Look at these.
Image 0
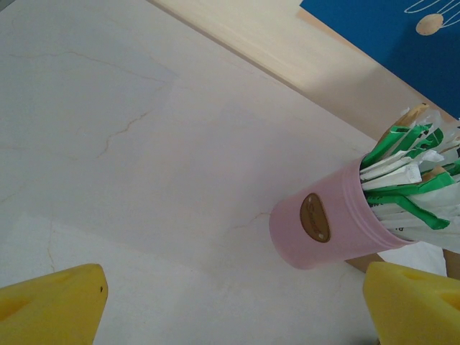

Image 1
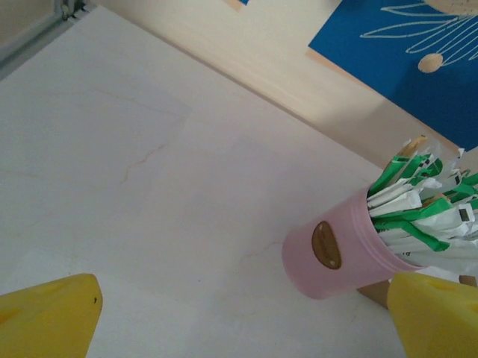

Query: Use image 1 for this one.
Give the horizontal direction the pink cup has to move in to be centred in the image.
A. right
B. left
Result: B
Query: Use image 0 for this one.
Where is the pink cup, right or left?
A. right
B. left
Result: A
